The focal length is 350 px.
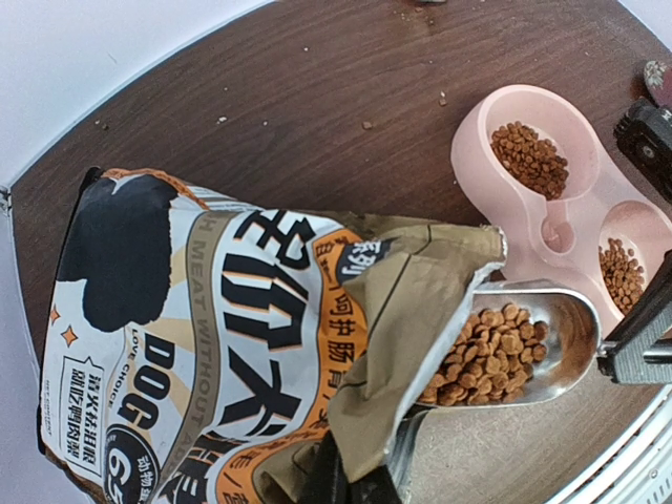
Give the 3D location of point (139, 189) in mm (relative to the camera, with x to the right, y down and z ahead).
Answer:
(-137, -49, 206)

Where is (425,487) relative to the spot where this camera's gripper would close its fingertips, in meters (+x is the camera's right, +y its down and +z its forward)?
(0.070, 0.146, 0.172)

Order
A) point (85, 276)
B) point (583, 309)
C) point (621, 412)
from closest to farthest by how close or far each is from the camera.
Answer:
point (583, 309) < point (85, 276) < point (621, 412)

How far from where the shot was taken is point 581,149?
296mm

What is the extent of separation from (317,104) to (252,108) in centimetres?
7.6

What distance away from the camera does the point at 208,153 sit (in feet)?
1.173

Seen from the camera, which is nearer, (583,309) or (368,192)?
(583,309)

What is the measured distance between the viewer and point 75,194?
0.364m

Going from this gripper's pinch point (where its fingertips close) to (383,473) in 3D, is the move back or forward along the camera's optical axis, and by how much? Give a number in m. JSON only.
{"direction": "back", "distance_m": 0.025}

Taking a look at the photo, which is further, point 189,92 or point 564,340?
point 189,92

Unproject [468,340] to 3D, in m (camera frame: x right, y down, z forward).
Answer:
(0.056, 0.035, 0.151)

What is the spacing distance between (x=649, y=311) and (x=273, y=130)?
36.2 cm

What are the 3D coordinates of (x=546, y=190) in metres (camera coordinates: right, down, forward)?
(0.201, -0.072, 0.309)

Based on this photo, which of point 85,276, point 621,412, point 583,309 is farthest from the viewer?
point 621,412

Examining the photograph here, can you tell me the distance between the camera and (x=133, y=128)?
37.9cm

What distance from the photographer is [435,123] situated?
1.142ft

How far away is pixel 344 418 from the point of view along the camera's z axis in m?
0.087

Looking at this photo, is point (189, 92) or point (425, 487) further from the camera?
point (189, 92)

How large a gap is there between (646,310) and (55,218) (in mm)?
579

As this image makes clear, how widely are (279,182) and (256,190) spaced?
0.025 m

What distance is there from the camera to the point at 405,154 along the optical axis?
1.118 feet

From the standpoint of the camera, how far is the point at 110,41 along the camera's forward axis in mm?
351

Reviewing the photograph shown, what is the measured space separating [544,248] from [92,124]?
57.0cm

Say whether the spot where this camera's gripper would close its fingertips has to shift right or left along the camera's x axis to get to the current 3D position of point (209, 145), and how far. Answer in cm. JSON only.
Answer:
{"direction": "left", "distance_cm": 15.2}

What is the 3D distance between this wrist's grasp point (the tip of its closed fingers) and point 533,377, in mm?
104

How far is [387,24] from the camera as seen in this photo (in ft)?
1.283

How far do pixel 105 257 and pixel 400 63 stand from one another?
0.368 m
